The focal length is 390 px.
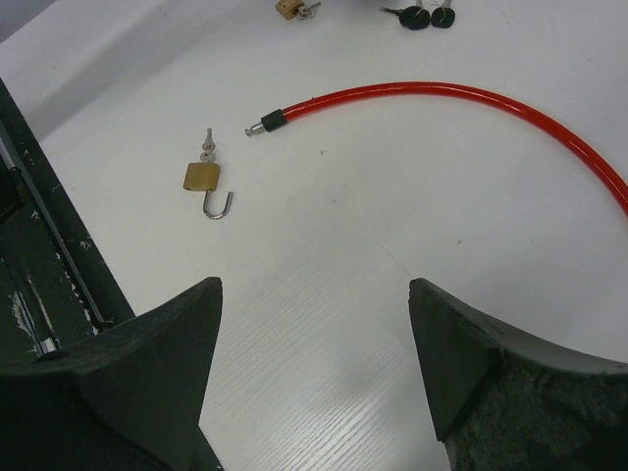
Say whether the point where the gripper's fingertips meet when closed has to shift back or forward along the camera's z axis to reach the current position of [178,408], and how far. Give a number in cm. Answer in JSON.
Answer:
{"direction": "back", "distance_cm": 4.6}

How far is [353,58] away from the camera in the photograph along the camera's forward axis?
457mm

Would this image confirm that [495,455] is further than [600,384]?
Yes

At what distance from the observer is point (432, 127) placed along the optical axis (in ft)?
1.321

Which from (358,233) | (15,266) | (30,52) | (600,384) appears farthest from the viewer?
(30,52)

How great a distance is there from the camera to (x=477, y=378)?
0.086 meters

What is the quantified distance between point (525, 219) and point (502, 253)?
0.131ft

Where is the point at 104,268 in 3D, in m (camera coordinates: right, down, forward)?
(-0.246, 0.033, 0.439)

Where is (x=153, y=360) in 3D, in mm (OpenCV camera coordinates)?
(-38, 28, 88)

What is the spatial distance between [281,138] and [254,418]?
293 mm

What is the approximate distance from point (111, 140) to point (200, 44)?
17.8 cm

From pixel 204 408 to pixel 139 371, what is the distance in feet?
1.019

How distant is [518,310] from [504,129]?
0.183 meters

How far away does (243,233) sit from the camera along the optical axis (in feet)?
1.341

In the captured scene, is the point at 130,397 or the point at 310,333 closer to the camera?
the point at 130,397

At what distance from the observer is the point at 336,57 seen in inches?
18.23

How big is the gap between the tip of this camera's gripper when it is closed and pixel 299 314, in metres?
0.223

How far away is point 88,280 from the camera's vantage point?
0.439 meters

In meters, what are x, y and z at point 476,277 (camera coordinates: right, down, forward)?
(0.142, 0.033, 0.342)

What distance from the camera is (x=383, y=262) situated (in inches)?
14.38

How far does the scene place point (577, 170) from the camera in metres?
0.355

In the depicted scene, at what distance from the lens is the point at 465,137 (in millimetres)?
390

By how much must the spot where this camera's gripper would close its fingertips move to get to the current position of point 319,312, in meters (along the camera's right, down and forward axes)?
(0.002, 0.050, 0.213)

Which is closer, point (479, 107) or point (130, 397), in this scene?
point (130, 397)

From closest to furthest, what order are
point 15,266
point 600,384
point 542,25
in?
point 600,384
point 542,25
point 15,266

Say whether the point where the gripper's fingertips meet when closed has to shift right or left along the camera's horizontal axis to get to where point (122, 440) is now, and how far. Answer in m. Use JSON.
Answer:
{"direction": "left", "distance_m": 0.038}

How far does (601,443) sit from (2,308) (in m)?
0.560
